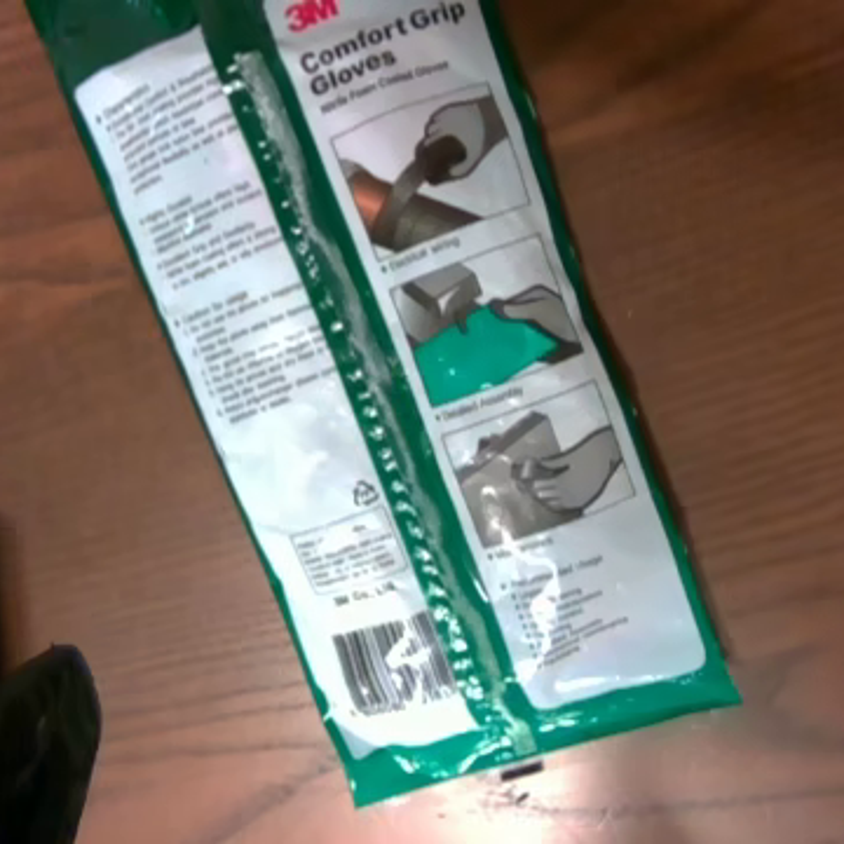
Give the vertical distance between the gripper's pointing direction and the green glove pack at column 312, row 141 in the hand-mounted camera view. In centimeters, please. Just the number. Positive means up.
+5.2

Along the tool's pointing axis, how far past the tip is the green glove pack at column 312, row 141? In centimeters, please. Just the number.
16.7

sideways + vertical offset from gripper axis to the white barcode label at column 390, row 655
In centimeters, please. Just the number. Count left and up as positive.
(+2.4, -10.6)

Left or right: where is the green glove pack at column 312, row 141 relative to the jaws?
left

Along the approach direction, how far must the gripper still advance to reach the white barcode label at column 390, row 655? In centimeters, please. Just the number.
12.6

